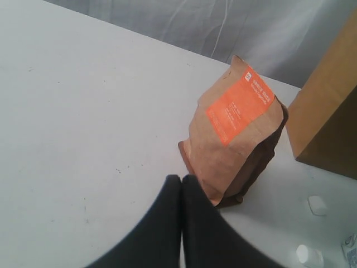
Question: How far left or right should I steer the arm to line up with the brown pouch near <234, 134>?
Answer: Right by 2.6 in

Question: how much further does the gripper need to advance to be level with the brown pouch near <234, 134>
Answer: 8.0 in

